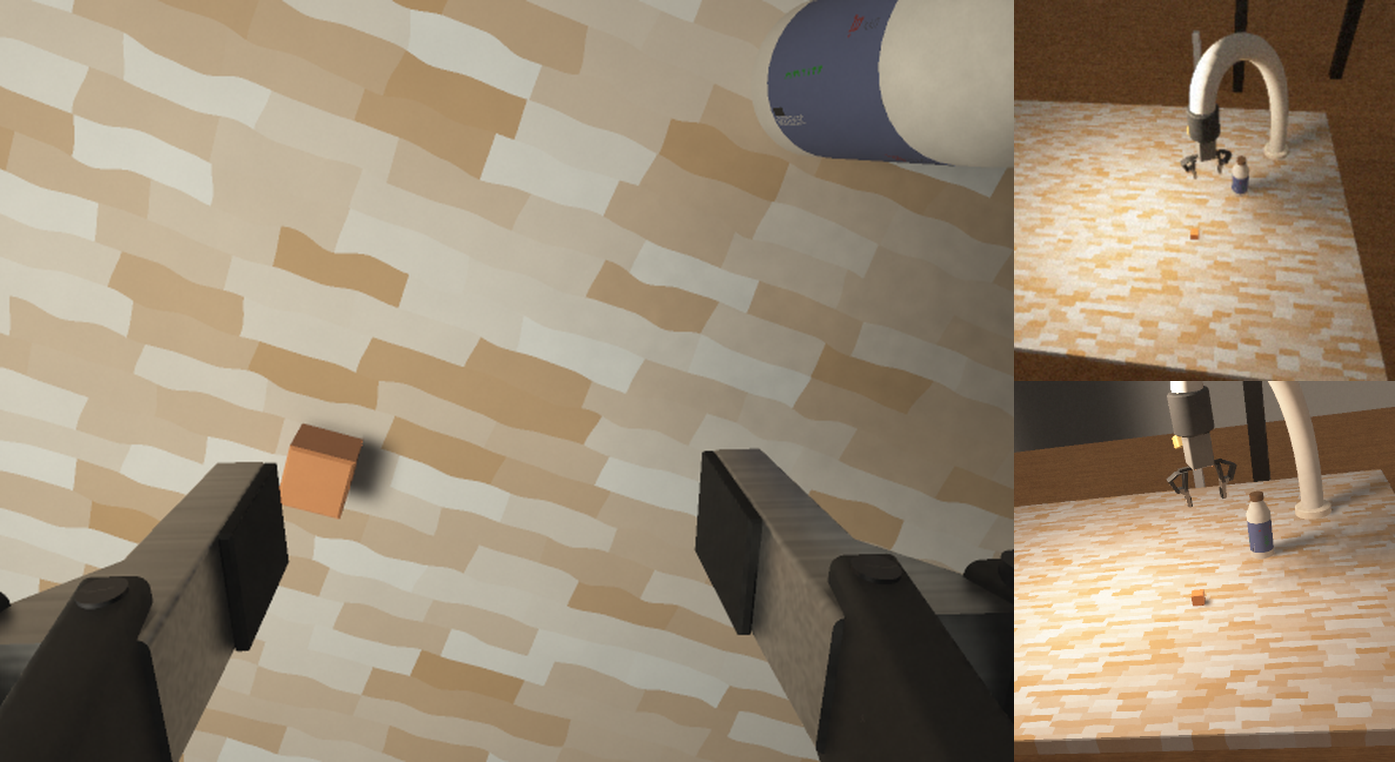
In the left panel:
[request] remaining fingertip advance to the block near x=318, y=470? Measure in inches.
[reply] Approximately 5.9 inches
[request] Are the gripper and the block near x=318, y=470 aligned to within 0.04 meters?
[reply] No
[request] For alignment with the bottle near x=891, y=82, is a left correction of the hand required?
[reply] No
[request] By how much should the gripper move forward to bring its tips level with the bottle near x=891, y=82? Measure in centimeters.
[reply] Approximately 8.9 centimeters
